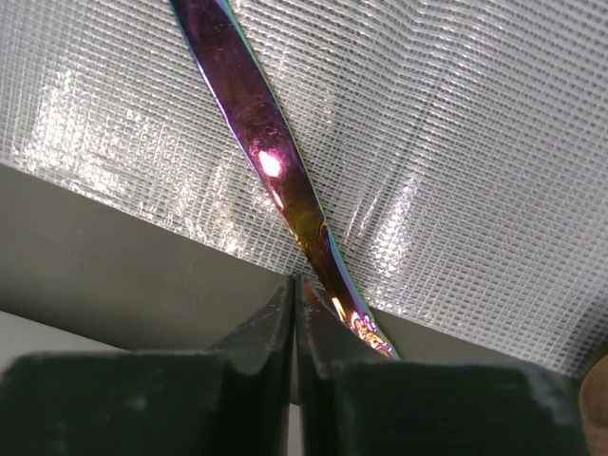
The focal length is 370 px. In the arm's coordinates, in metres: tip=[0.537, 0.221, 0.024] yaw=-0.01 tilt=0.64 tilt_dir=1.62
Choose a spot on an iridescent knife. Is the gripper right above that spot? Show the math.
Iridescent knife: at (222, 52)
Spot straight below the gripper: (294, 280)
Gap right in the picture ~ -0.024 m
Gap up in the picture ~ 0.083 m
Picture right, in the arm's axes = (cos(yaw), sin(yaw)) = (cos(-0.01), sin(-0.01)) = (1.000, -0.010)
Picture up, in the arm's axes = (-sin(yaw), cos(yaw)) = (0.010, 1.000)
Move = gap right * picture right + gap up * picture up = -0.024 * (1.000, -0.010) + 0.083 * (0.010, 1.000) = (-0.023, 0.083) m
New position = tip + move = (0.537, 0.221) + (-0.023, 0.083) = (0.514, 0.304) m
Length of the move = sqrt((-0.023)**2 + 0.083**2) = 0.086 m
Lined up (within 0.02 m)? 0.086 >= 0.02, so no
